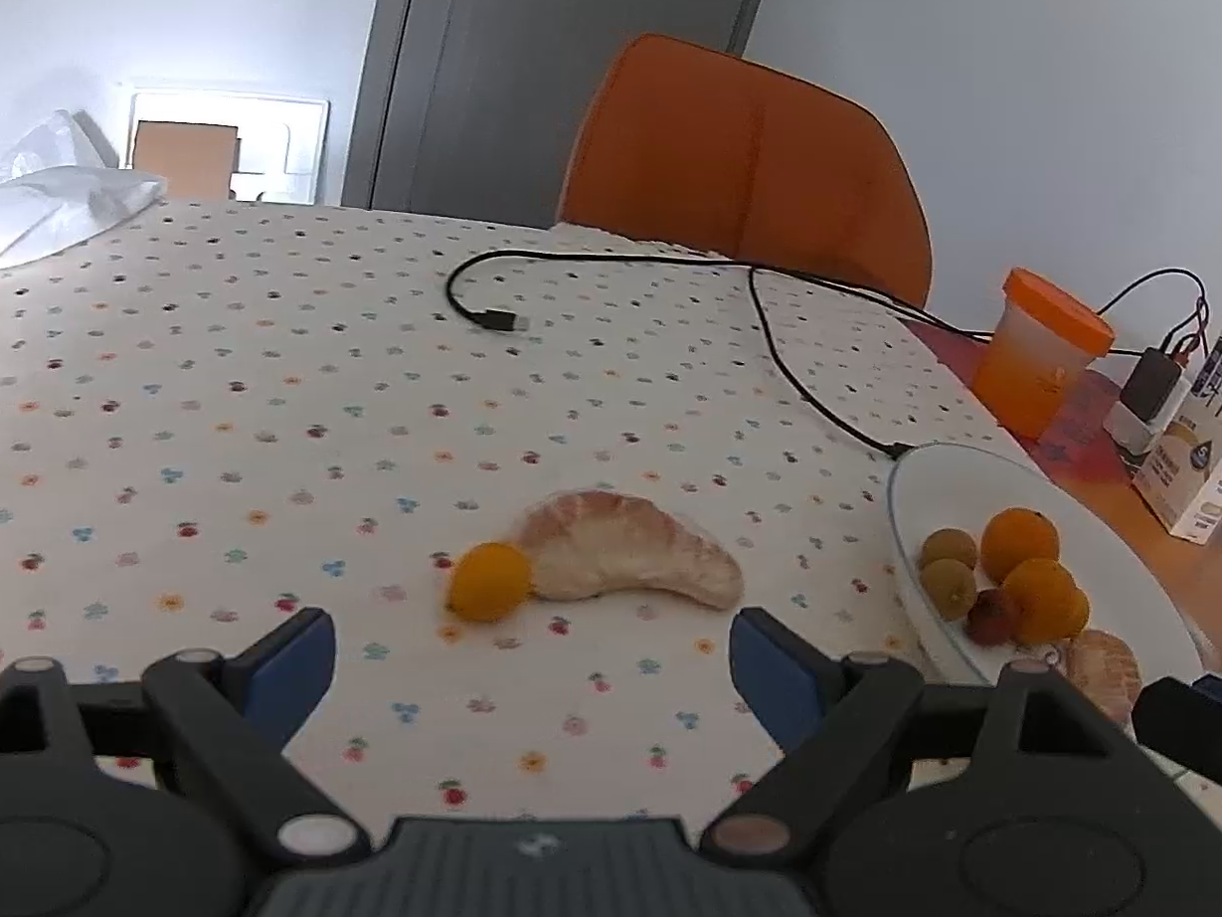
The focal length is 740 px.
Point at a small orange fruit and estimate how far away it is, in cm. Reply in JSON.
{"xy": [492, 580], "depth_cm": 22.6}
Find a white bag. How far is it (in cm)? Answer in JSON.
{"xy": [45, 212], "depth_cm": 32.7}
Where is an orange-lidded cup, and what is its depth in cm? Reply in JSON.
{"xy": [1044, 342], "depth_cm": 44.8}
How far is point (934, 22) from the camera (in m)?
1.025
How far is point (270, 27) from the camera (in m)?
1.351
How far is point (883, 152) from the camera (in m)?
0.768
